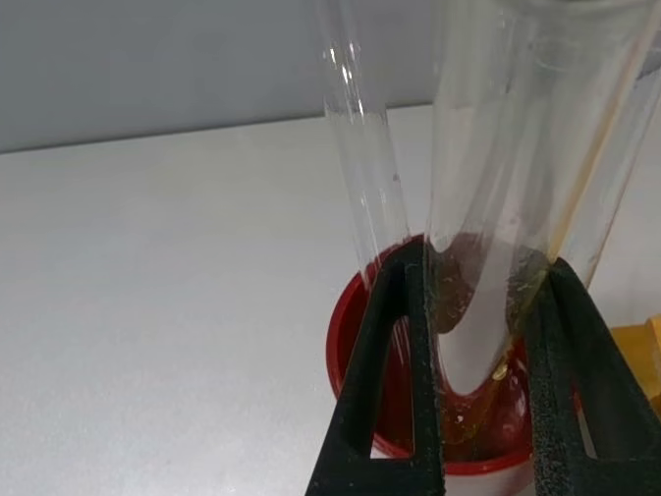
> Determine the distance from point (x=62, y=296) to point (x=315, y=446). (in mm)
158 millimetres
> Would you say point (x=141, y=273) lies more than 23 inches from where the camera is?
no
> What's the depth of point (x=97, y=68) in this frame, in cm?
35.5 centimetres
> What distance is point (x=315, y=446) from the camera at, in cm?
27.1 centimetres
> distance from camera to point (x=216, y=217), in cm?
34.9 centimetres
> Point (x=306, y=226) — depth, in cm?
33.5 centimetres
